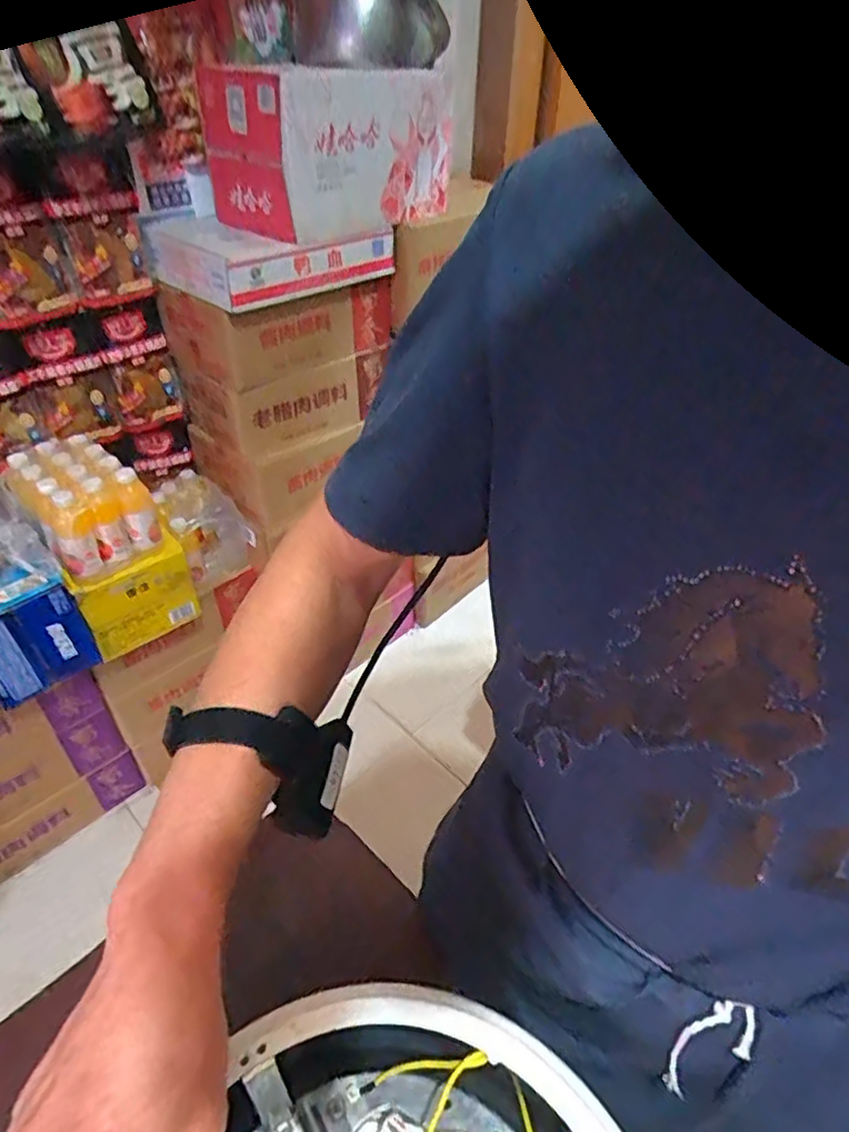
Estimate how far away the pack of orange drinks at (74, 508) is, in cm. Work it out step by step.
Opposite edges: (38, 444), (124, 567)
Actual size ≈ 26.4 cm
Apparent size = sqrt((124 - 38)^2 + (567 - 444)^2) = 150 px
Focal length ≈ 650 px
Depth = focal length * actual size / apparent size = 650 * 26.4 / 150 = 114.4 cm
